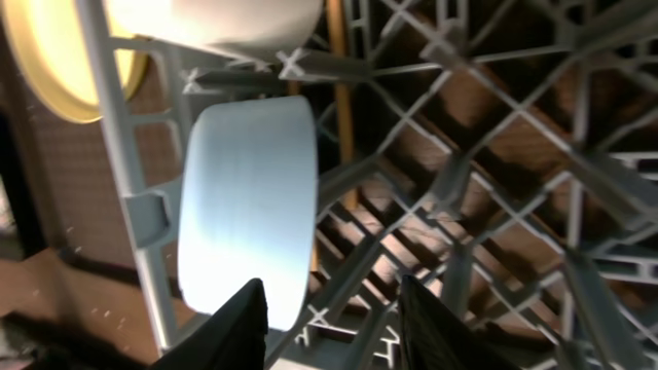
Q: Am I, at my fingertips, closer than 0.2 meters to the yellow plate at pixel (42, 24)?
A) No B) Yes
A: A
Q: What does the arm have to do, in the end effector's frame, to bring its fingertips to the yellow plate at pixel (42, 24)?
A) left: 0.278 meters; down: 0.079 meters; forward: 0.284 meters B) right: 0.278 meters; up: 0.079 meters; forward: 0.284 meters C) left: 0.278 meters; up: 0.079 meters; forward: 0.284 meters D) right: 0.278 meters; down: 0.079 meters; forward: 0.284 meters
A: C
